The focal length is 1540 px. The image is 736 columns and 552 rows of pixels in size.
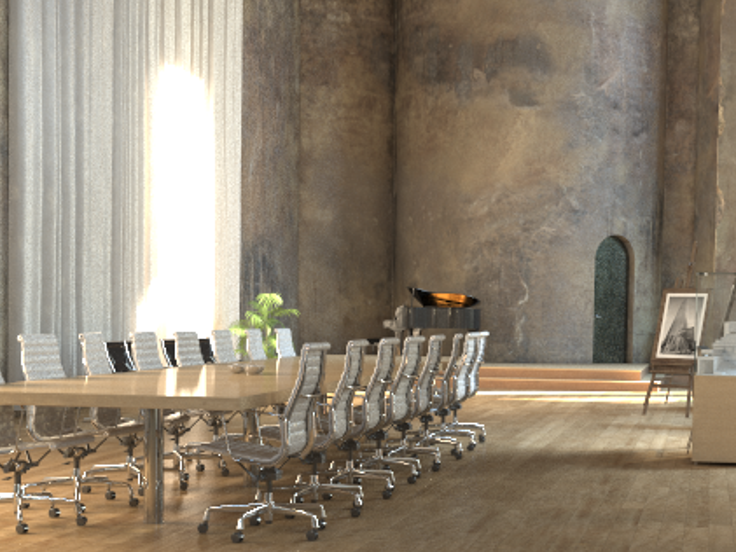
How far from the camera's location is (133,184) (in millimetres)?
19625

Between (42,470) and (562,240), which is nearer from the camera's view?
(42,470)

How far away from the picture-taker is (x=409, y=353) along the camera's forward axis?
1070cm

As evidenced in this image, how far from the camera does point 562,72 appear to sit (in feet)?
88.3

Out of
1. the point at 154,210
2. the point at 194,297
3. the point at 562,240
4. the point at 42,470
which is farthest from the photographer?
the point at 562,240

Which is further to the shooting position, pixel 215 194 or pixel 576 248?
pixel 576 248

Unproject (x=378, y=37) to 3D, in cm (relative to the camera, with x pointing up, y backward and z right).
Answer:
(437, -2889, 21)

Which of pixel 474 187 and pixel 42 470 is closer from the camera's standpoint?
pixel 42 470

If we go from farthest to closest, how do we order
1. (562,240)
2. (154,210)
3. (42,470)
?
(562,240) > (154,210) > (42,470)

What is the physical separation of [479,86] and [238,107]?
5.11 meters

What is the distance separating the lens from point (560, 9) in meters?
26.9

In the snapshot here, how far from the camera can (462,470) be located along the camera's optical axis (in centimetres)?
1151

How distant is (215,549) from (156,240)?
515 inches

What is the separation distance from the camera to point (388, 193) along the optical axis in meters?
29.1

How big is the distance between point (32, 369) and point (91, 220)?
9.33 meters

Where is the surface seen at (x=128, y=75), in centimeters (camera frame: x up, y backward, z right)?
(245, -1947, -295)

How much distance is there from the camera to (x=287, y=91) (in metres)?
27.2

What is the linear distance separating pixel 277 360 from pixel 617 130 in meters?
15.3

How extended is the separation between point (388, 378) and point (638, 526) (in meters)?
2.21

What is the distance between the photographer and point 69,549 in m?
7.52

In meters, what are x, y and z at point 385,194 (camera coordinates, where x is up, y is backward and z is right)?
(1.50, -29.02, 0.34)

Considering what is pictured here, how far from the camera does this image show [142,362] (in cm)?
1089

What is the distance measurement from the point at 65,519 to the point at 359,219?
2013 cm
